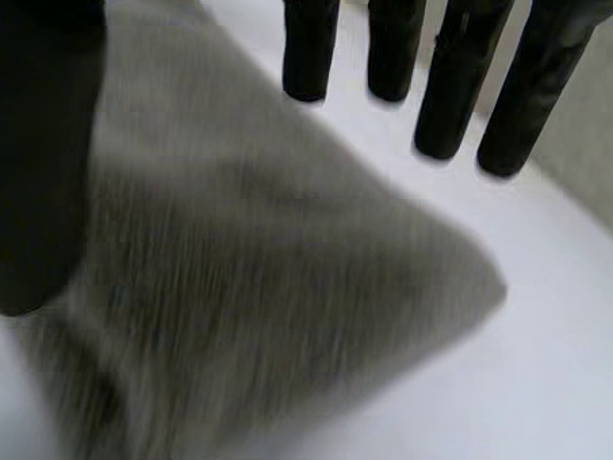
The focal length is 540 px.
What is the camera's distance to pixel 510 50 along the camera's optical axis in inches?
26.25

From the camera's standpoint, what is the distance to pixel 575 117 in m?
0.64

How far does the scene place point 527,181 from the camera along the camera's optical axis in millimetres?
603

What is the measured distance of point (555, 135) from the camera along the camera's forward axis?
65.3 cm

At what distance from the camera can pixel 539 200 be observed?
578 mm

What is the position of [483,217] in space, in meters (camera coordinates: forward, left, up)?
(0.472, -0.156, 0.011)

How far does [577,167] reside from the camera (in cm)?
64.4

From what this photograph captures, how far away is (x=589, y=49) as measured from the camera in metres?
0.62

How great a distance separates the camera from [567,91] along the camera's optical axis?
25.19 inches

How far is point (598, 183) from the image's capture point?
0.63 metres
